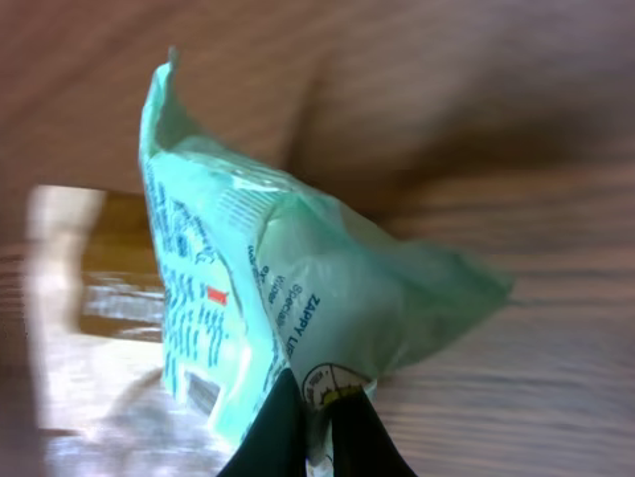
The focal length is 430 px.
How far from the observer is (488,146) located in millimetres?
130

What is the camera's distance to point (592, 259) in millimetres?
126

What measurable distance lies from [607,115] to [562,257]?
0.139 ft

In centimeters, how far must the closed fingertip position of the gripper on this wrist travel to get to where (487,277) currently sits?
7.3

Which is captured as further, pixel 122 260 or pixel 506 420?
pixel 122 260

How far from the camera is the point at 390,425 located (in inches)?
6.67

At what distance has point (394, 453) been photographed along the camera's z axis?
6.0cm

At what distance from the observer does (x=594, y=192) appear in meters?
0.12

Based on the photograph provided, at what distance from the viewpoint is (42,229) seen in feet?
0.75

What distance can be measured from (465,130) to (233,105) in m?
0.09

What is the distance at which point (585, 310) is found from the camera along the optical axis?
0.13 m

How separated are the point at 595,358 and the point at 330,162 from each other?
0.11 meters

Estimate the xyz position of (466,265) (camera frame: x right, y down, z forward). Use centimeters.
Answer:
(5.0, 0.9, 14.2)

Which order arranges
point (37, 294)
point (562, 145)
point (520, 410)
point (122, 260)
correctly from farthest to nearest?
point (37, 294)
point (122, 260)
point (520, 410)
point (562, 145)

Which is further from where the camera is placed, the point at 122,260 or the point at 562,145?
the point at 122,260

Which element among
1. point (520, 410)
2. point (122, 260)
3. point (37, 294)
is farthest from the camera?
point (37, 294)

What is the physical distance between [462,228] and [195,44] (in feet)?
0.40

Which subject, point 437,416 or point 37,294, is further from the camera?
point 37,294

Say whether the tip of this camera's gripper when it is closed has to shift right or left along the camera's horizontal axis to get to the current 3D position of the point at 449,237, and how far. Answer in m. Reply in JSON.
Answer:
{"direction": "right", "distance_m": 0.041}

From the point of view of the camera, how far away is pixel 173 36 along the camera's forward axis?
6.59 inches

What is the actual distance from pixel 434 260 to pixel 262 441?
0.10 meters

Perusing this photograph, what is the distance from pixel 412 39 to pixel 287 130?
0.173 feet

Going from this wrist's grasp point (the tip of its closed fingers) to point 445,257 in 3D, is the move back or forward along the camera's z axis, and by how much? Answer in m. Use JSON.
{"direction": "forward", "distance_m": 0.049}

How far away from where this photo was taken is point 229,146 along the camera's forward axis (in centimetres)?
16.8

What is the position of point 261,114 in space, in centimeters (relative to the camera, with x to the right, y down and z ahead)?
(-2.1, -4.6, 16.0)

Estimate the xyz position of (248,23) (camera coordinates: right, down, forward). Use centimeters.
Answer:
(-2.5, -7.7, 15.3)

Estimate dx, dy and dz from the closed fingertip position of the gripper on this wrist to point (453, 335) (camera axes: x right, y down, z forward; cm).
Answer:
(4.4, -0.1, 5.1)
